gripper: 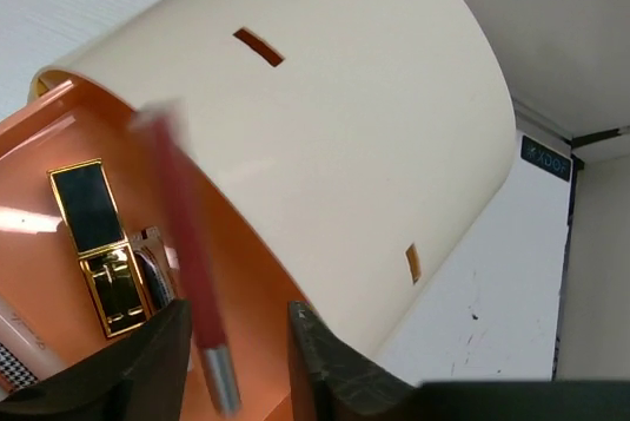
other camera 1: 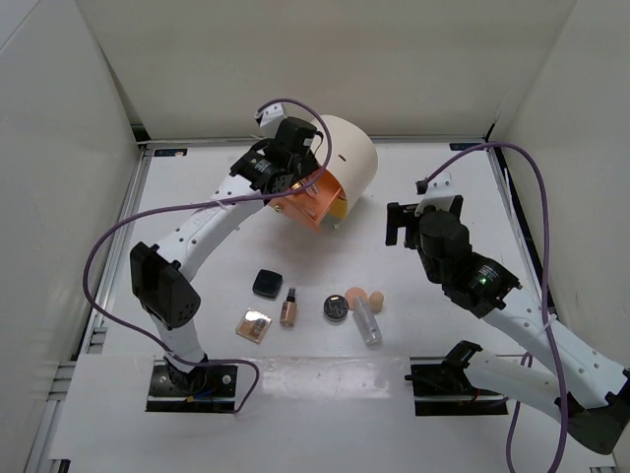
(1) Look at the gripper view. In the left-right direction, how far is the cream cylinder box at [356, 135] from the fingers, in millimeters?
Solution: It comes to 46mm right.
